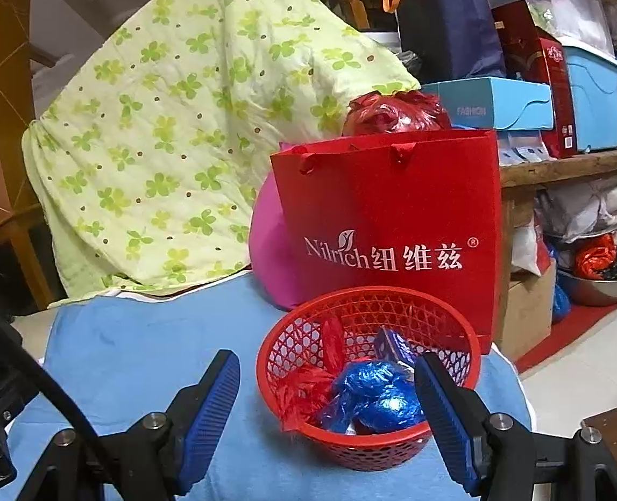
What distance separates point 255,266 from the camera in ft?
2.69

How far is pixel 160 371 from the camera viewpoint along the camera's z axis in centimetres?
57.9

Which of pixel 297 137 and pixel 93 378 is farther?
pixel 297 137

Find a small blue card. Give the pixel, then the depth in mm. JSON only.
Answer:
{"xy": [394, 345], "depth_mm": 386}

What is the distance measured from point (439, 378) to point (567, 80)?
927mm

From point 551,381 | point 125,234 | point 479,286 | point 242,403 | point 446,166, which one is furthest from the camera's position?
point 125,234

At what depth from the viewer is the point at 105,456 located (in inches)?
2.45

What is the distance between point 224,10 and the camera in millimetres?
1010

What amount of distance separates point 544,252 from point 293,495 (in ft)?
3.06

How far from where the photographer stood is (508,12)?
0.56 m

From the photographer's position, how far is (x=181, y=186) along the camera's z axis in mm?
1174

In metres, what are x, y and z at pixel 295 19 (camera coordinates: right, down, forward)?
(-0.052, -0.778, 0.896)

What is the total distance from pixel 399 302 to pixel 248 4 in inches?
46.49

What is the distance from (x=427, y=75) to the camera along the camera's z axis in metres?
0.72

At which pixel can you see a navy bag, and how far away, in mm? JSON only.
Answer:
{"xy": [447, 22], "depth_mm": 591}

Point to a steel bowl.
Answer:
[603, 283]

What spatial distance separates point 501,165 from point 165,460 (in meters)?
0.71

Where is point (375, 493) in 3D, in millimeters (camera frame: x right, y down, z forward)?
(74, 281, 295)

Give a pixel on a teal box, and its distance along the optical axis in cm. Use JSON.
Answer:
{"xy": [496, 105], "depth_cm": 53.5}

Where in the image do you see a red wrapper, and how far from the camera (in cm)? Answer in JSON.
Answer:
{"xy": [305, 387], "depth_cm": 31.1}

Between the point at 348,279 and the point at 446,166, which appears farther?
the point at 348,279

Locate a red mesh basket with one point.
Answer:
(302, 345)

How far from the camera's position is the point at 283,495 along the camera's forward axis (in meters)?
0.31
